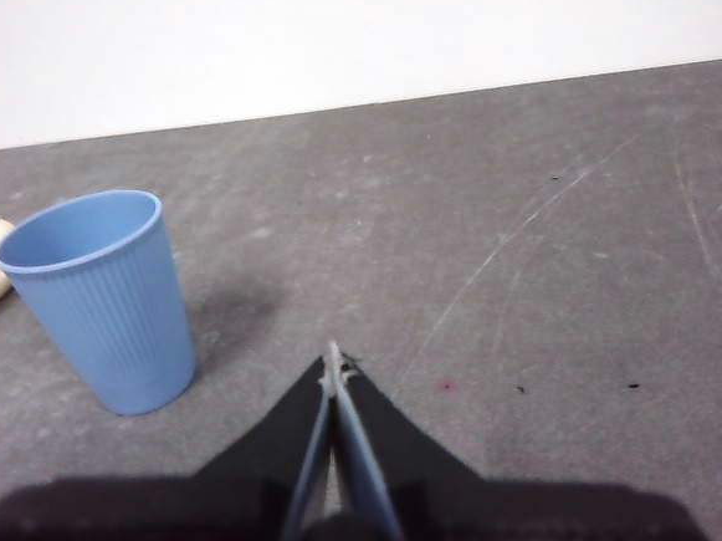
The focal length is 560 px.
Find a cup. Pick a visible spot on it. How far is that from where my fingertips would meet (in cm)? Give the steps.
Where the fingertips would meet: pixel (333, 370), depth ≈ 13.4 cm
Cup: pixel (88, 263), depth ≈ 25.4 cm
Ahead = object depth - fingertip depth = 25.4 - 13.4 = 12.0 cm
Right of the fingertips ≈ -11.1 cm
Down from the fingertips ≈ -2.5 cm
Distance = sqrt(ahead^2 + right^2 + down^2) = sqrt(12.0^2 + (-11.1)^2 + (-2.5)^2) = 16.5 cm
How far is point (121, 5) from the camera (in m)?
0.699
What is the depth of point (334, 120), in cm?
69.9
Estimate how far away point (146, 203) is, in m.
0.303
